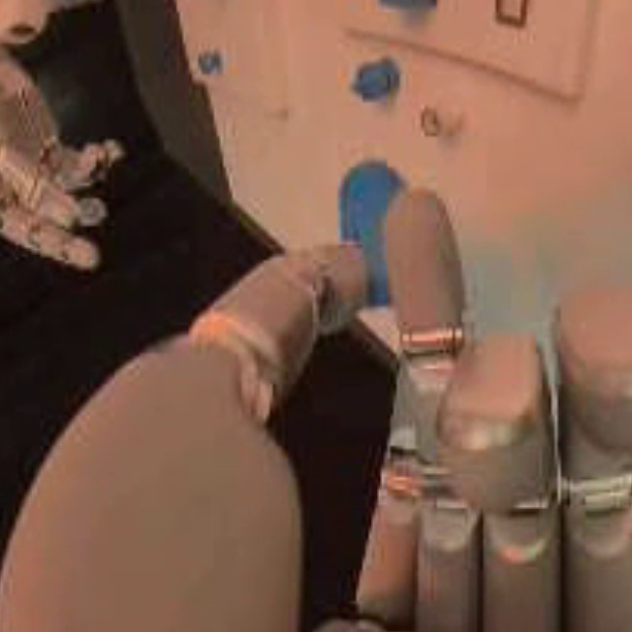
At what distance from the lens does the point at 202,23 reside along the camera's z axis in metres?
0.290

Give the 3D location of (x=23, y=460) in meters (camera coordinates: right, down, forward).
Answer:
(-0.543, 0.192, 0.642)

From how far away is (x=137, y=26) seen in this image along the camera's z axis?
1.648 feet

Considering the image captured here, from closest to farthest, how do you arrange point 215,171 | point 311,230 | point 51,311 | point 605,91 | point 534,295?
point 605,91
point 534,295
point 311,230
point 215,171
point 51,311

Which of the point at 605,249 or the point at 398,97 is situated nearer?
the point at 605,249

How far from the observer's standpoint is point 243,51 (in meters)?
0.262

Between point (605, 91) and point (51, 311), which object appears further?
point (51, 311)

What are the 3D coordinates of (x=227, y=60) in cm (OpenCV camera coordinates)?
(-6.5, -14.9, 28.4)

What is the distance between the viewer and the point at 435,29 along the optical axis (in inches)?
5.52

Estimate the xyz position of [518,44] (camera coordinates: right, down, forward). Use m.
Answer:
(0.063, -0.071, 0.115)

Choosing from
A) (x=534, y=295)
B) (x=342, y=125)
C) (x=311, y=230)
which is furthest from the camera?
(x=311, y=230)

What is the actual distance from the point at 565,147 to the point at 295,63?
162mm

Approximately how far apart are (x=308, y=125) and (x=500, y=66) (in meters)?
0.148

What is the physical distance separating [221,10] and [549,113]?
0.743 feet

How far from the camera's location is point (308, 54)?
0.220 m

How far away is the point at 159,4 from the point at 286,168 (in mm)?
254

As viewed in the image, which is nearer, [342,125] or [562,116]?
[562,116]

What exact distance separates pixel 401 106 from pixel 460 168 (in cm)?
3.7

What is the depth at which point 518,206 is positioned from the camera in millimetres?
150

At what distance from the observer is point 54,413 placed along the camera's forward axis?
2.258ft

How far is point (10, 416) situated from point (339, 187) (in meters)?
0.800

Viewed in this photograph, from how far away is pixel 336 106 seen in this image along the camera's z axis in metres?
0.222

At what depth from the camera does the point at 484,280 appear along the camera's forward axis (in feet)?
0.601
